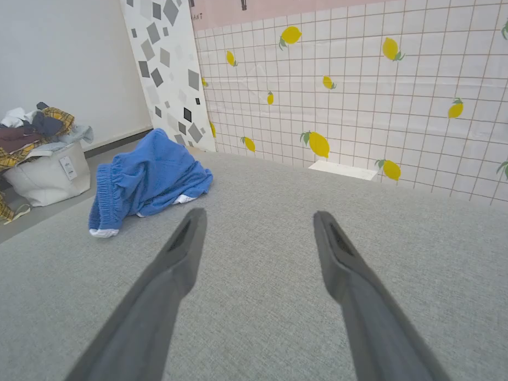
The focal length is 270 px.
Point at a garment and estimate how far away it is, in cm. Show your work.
Location: (144, 180)
Opposite edges: (94, 200), (192, 156)
Size in the image = √((192 − 94)² + (200 − 156)²) = 107 px
Actual size ≈ 13.7 cm
Distance = focal length × actual size / size in the image = 270 × 13.7 / 107 = 34.6 cm
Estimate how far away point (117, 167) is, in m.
0.34
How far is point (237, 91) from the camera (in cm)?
109.5
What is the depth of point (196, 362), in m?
0.20
